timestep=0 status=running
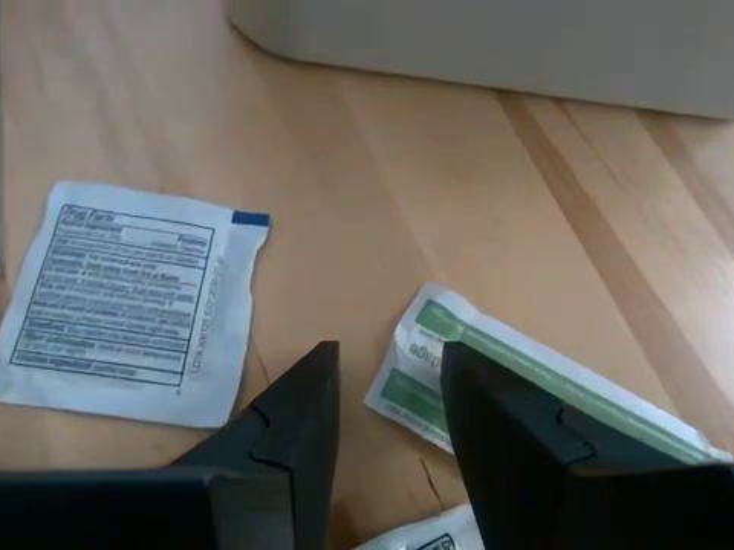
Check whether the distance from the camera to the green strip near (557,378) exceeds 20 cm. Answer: nope
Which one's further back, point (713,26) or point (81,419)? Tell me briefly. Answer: Point (713,26), by depth.
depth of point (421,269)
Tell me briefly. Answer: About 11.6 cm.
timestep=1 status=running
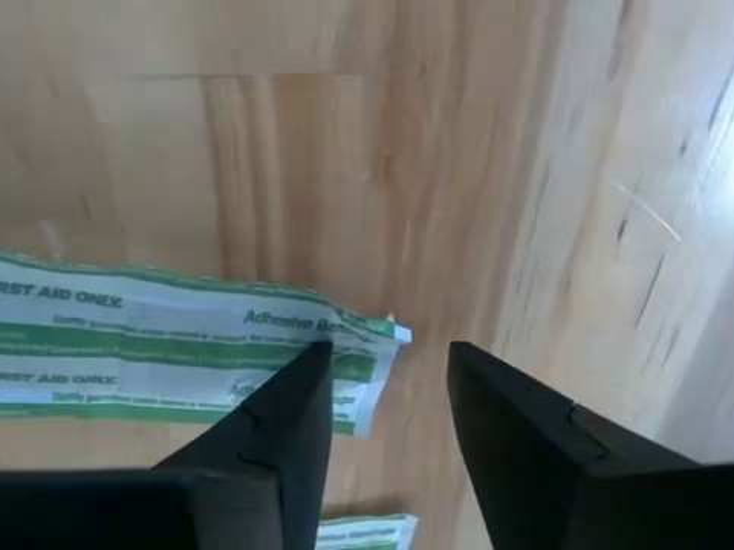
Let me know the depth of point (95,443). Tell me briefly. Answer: 11.1 cm from the camera.
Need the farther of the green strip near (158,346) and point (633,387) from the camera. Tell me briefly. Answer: Looks like point (633,387).
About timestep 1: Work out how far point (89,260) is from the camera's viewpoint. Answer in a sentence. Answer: Point (89,260) sits about 8.8 cm away.
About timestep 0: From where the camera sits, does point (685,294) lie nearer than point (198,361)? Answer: nope
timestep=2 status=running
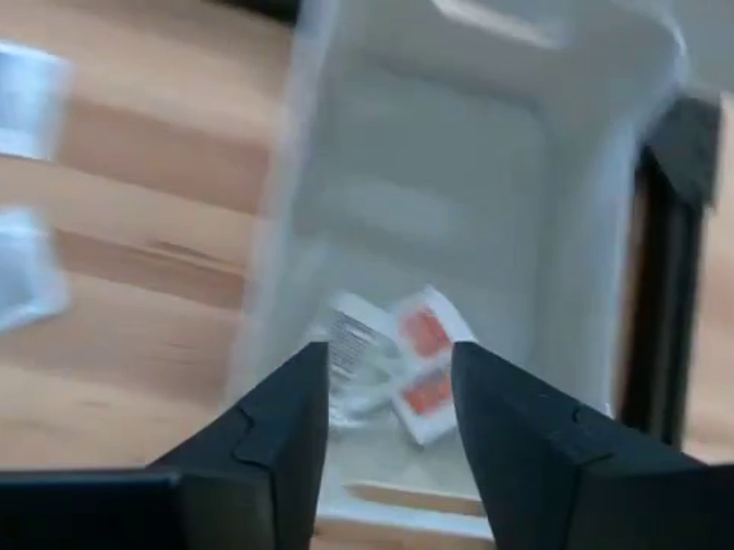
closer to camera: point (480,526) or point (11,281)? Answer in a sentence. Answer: That would be point (11,281).
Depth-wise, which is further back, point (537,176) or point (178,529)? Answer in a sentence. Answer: Point (537,176) is further.
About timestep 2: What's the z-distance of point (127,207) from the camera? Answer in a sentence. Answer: I'd estimate 21.6 cm.
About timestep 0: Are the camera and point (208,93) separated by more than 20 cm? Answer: nope
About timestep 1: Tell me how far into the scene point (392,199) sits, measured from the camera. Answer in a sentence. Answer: I'd estimate 9.6 cm.
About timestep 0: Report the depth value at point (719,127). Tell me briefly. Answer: 15.5 cm from the camera.
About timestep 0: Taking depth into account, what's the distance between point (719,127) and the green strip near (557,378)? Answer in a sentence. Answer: The distance is about 10.4 cm.
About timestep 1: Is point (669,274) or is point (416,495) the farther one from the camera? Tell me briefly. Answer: Probably point (416,495).
